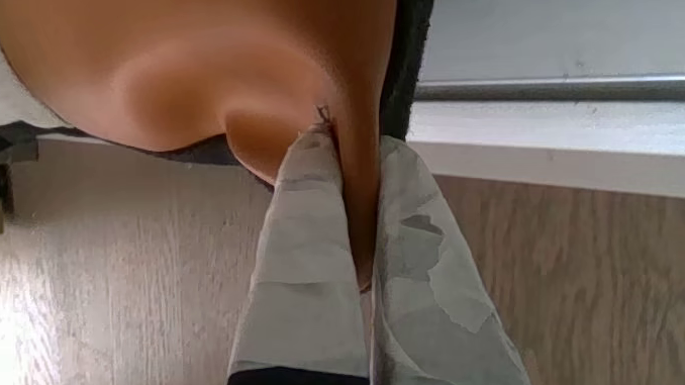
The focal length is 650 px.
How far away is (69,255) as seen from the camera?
2.201 ft

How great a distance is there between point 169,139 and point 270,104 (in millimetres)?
43

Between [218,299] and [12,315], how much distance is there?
0.445 meters

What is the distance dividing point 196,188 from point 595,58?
34.7 cm

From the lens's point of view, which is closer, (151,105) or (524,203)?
(151,105)

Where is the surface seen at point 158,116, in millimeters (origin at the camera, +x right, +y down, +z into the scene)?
(-52, -21, 179)

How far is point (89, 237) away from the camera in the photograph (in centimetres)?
63.9

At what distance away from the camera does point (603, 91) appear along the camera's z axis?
0.231 metres

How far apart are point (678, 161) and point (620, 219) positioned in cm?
8.2

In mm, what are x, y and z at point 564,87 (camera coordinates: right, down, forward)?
(79, -38, 239)

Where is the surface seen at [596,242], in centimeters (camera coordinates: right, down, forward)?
(11.5, 2.2, 30.6)

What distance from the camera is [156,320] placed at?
567mm

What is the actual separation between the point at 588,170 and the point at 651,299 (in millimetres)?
88

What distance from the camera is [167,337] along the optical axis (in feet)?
1.834

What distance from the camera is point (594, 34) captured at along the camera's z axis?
0.231m

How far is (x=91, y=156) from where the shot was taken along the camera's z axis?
2.038 feet

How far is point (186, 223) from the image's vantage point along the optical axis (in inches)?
20.54

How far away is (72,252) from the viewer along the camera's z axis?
666mm

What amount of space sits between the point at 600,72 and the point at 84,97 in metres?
0.172
